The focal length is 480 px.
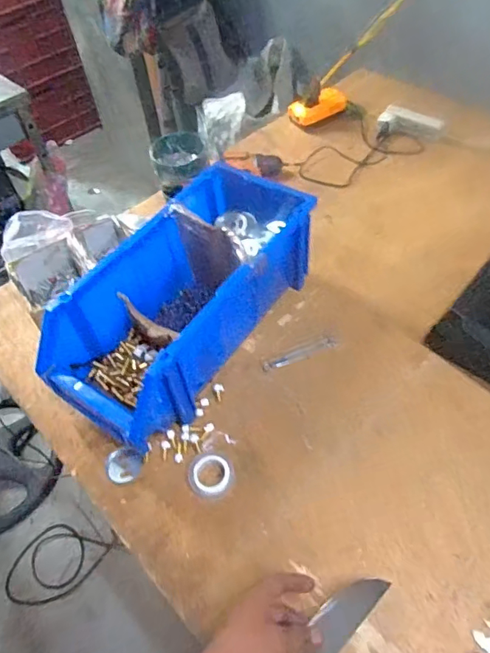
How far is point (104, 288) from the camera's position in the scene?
71.0 centimetres

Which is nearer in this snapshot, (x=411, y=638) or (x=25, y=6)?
(x=411, y=638)

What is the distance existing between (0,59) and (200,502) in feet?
8.28

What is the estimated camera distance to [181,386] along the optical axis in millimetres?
648

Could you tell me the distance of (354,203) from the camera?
0.99 meters

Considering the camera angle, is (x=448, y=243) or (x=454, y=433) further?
(x=448, y=243)

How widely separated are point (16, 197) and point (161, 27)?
0.92 meters

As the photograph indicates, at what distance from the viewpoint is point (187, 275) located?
874 mm

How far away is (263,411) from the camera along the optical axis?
2.380 feet

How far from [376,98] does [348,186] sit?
0.46 metres

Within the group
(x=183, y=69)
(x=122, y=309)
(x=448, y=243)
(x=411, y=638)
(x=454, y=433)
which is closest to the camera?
(x=411, y=638)

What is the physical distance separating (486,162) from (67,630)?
1582 mm

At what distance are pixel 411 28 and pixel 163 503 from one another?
122.5 cm

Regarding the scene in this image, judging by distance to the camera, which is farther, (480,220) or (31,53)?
(31,53)

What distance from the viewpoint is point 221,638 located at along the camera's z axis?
1.467 ft

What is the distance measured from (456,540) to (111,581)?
1.14 m

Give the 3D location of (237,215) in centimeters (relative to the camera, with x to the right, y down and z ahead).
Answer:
(-1.3, -19.4, 83.4)

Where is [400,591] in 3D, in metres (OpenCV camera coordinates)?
(0.185, 0.316, 0.568)

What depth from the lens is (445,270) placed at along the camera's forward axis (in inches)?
33.95

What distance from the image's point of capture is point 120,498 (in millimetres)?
659

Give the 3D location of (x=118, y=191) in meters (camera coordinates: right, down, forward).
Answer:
(-0.654, -0.695, 2.464)

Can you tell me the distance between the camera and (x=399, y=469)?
657 millimetres

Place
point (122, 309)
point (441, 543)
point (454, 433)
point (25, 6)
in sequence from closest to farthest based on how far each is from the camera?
1. point (441, 543)
2. point (454, 433)
3. point (122, 309)
4. point (25, 6)
